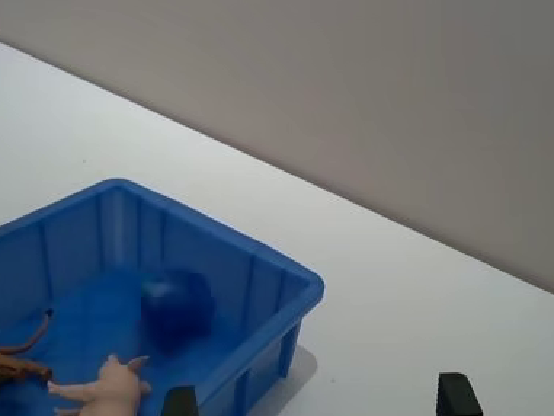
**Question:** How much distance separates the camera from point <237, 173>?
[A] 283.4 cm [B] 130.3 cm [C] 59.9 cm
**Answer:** C

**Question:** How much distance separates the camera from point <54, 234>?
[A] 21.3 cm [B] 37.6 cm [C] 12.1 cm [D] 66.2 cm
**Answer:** B

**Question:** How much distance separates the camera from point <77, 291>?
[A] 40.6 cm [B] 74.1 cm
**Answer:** A

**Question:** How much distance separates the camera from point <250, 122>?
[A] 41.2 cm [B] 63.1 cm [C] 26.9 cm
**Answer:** B

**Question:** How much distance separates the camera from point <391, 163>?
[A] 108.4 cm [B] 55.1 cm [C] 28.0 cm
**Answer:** B

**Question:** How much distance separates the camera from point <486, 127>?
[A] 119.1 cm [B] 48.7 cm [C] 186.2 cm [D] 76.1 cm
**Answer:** B

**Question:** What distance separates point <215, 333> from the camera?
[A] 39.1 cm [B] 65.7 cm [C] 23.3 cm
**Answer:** A

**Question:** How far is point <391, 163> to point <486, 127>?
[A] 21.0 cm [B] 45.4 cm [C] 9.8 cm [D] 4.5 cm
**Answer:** C

